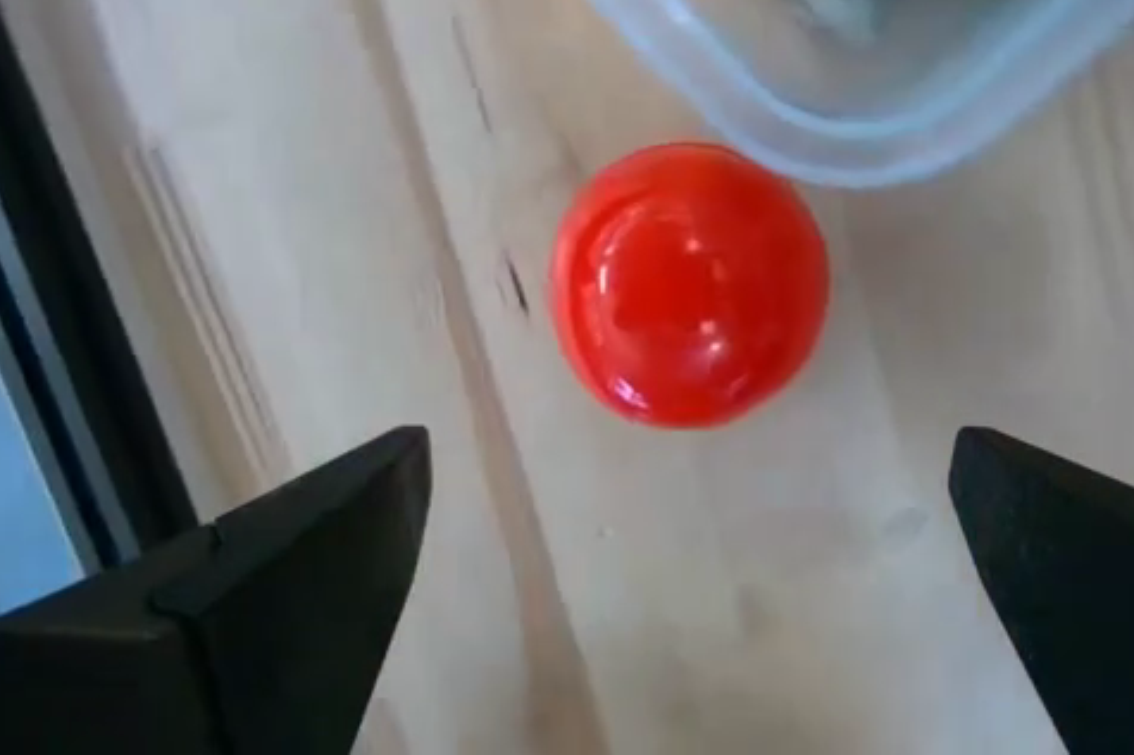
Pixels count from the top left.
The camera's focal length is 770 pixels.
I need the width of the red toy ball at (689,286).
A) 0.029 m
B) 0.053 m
B
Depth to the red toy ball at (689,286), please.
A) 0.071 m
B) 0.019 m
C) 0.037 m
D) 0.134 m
D
